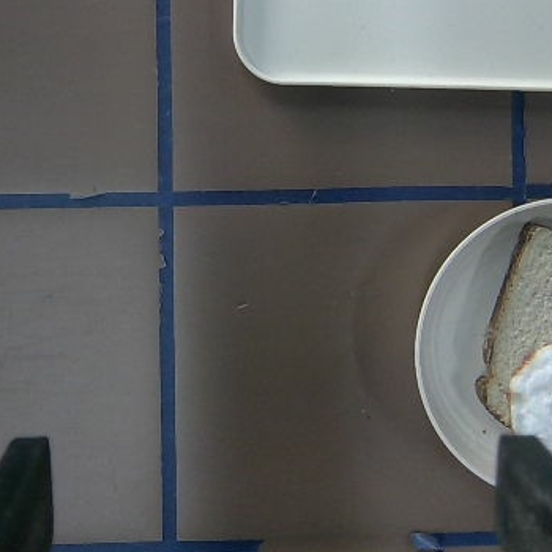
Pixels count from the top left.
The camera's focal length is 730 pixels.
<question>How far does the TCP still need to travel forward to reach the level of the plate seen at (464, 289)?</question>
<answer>About 32.7 centimetres.</answer>
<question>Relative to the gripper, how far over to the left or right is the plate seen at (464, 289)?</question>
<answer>15.8 centimetres right or so.</answer>
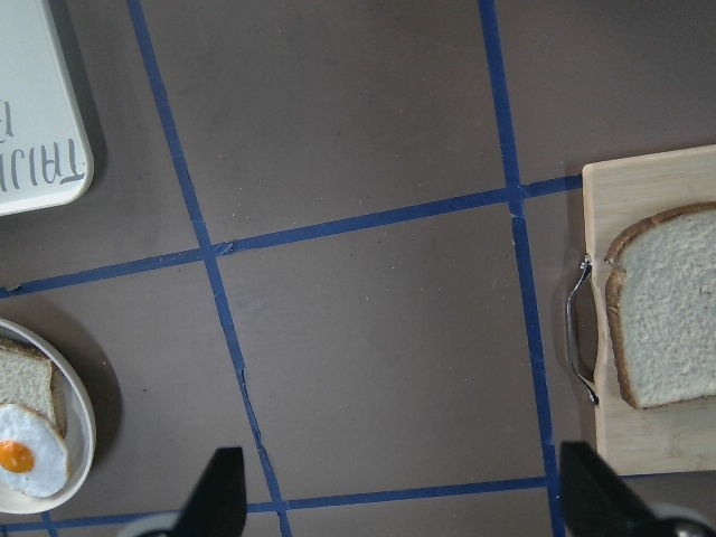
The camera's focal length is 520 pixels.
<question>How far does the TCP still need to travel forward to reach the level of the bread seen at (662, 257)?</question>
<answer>About 18.2 centimetres.</answer>
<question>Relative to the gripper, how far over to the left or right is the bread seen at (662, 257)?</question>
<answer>18.5 centimetres right or so.</answer>
